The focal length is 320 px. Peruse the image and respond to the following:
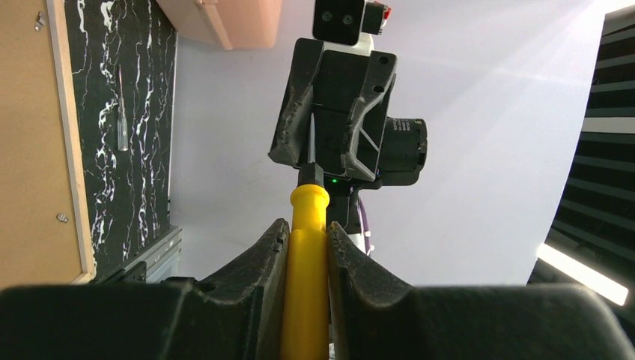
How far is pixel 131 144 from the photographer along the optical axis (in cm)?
57.3

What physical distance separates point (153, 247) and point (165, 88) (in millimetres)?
349

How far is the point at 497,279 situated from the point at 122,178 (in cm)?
92.8

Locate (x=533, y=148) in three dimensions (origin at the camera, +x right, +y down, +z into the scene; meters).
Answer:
(0.546, -0.084, 0.789)

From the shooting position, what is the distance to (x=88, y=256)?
18.24 inches

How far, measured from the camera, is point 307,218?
0.451 ft

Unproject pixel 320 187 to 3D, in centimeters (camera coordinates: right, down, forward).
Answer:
(0.4, 0.2, 15.4)

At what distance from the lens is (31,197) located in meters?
0.361

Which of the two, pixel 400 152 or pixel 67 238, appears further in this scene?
pixel 67 238

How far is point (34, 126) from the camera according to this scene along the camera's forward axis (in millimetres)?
352

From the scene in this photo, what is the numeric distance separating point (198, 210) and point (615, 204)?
7.350 feet

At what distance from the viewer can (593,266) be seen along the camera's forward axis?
5.993 feet

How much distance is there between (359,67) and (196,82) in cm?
62.0

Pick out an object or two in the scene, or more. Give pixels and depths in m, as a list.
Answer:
- handle (307, 263): 0.118 m

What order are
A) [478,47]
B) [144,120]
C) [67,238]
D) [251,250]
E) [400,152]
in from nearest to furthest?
1. [251,250]
2. [400,152]
3. [67,238]
4. [144,120]
5. [478,47]

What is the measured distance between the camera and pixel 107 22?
465 millimetres

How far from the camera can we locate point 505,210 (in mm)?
825

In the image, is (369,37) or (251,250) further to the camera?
(369,37)
